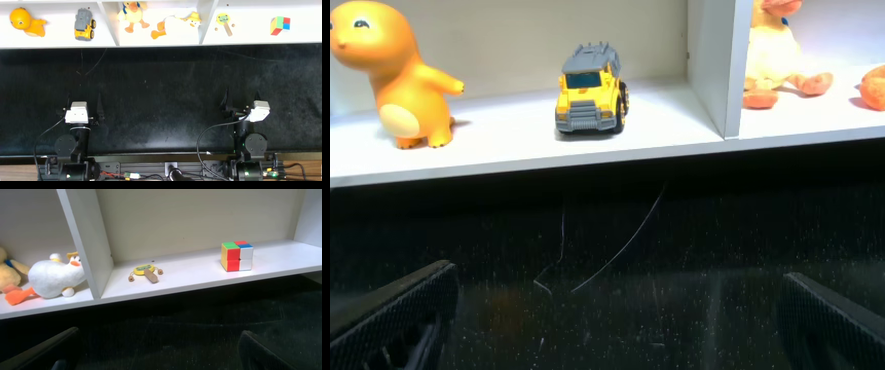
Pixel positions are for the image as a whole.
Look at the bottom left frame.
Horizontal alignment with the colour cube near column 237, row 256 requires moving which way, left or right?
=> right
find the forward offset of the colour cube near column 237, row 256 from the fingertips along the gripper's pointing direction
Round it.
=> around 9 inches
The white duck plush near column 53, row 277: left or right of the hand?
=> left
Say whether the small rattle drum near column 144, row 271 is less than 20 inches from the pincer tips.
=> yes
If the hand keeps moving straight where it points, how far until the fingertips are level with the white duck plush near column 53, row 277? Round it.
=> around 8 inches
